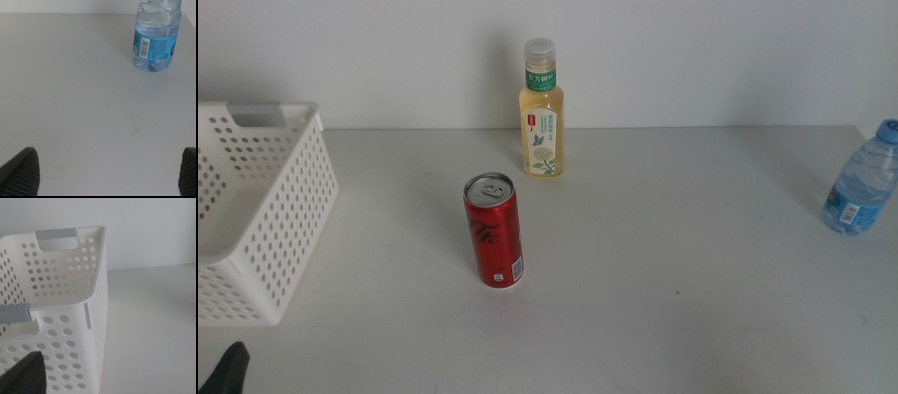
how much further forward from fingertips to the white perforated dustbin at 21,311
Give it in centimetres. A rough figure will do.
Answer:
11 cm.
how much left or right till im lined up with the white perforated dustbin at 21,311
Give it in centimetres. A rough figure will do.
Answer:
Left: 9 cm.
